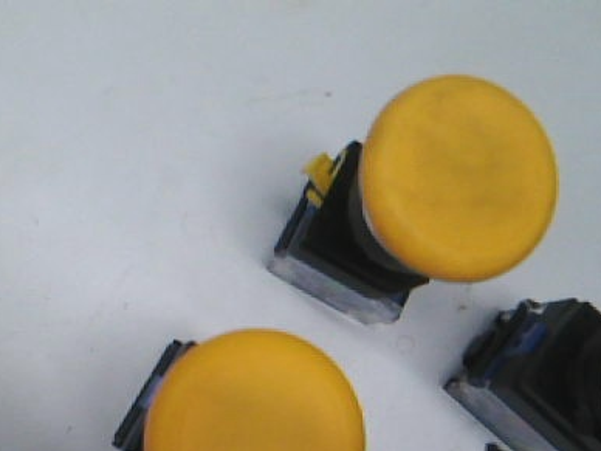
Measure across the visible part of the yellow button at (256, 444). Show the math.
True span: about 3.8 cm
Edge pixels: (144, 444), (363, 444)
Span in the image = 363 - 144 = 219 px
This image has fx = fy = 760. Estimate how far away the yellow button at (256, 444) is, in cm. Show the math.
Distance = focal length * true span / span in the image = 760 * 3.8 / 219 = 13.2 cm
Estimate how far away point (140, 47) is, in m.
0.209
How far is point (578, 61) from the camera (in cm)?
23.7
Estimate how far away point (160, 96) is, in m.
0.209
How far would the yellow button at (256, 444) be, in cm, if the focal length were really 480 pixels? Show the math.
Distance = focal length * true span / span in the image = 480 * 3.8 / 219 = 8.3 cm
